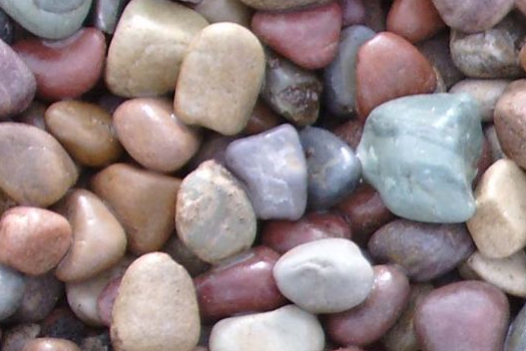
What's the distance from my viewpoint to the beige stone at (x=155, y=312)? Approximately 44.9 cm.
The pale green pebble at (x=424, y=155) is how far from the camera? Approximately 45.4 cm.
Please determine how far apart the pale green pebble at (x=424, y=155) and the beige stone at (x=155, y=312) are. Approximately 7.8 cm.
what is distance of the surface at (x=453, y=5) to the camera Approximately 46.6 cm.
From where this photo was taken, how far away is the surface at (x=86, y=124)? Approximately 46.7 cm.
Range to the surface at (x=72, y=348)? Approximately 45.8 cm.
